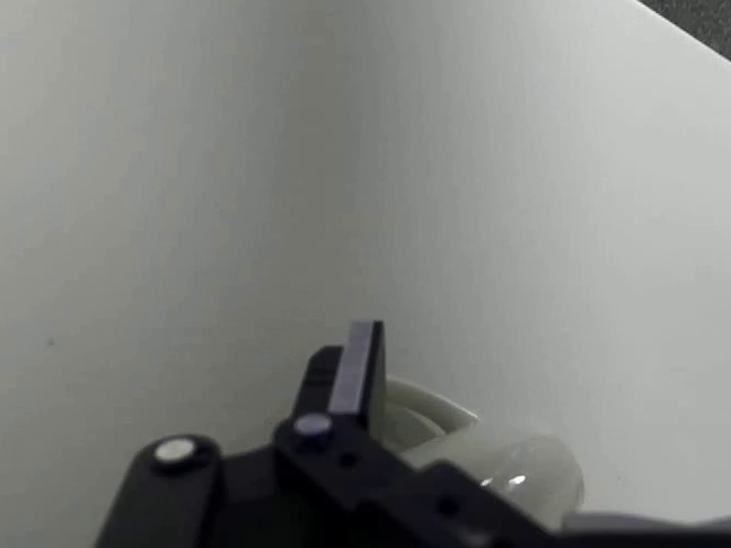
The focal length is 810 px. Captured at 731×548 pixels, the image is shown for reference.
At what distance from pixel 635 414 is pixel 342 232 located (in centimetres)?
17.5

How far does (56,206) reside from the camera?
0.845 ft

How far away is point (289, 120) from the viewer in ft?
0.961

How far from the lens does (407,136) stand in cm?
31.6

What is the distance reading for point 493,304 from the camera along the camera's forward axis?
1.097 feet

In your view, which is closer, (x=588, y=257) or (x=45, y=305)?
(x=45, y=305)

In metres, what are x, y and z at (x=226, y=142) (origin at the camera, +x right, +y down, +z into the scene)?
(-0.047, -0.045, 0.282)

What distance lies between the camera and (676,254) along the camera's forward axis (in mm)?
387

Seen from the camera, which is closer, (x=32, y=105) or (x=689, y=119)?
(x=32, y=105)

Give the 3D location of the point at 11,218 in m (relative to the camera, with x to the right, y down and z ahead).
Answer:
(-0.104, -0.017, 0.252)

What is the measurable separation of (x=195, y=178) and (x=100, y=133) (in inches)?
1.26

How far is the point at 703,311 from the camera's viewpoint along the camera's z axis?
396mm

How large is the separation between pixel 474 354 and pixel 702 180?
165 mm

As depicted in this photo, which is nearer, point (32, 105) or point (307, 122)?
point (32, 105)

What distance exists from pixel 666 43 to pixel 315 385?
32.0 cm

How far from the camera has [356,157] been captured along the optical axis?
0.305 m

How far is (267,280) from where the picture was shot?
0.288 metres

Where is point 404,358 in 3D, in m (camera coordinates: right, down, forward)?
(0.015, 0.033, 0.314)

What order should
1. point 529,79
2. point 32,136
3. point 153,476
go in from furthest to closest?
point 529,79, point 32,136, point 153,476

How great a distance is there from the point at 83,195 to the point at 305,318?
8.4 centimetres

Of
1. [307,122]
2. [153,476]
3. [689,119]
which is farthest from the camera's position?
[689,119]

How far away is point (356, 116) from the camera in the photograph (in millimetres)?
306

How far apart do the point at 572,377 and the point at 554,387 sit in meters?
0.011
